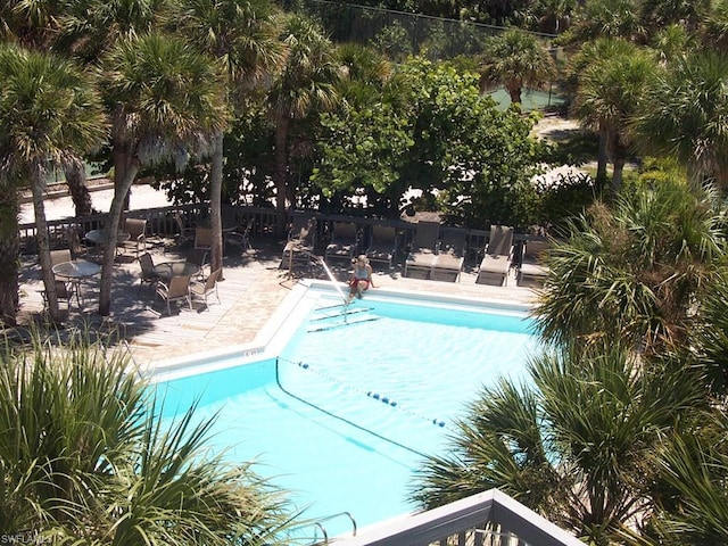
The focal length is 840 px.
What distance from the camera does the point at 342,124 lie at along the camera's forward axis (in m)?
17.1

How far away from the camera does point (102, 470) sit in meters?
4.87

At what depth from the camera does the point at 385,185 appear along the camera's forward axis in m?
16.8

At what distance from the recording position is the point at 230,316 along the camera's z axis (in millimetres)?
14578

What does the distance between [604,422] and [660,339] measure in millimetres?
1986

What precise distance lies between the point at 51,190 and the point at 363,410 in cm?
1409

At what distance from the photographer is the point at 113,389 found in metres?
5.06

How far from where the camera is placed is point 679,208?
8398 millimetres

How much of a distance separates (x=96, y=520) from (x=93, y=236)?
40.3 ft

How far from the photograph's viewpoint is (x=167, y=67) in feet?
40.3

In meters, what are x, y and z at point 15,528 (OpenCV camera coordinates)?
(-1.84, 1.35, 4.43)

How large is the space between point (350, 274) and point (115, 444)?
1214 cm

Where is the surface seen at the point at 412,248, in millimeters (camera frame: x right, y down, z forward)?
(1023, -518, 17750)

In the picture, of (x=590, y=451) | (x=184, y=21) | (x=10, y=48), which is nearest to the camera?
(x=590, y=451)

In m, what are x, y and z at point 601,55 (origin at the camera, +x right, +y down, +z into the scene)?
(5.39, -4.95, 19.06)

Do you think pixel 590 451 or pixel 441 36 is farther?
pixel 441 36

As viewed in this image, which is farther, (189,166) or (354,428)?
(189,166)

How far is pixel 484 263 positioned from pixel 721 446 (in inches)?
444

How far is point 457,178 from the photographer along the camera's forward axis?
18.0 m

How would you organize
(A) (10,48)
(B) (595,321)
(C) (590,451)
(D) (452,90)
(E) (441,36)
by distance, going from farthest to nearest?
(E) (441,36) > (D) (452,90) > (A) (10,48) > (B) (595,321) > (C) (590,451)

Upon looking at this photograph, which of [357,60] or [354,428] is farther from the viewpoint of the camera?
[357,60]

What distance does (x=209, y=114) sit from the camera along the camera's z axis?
12828mm

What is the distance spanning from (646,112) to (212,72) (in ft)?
22.3
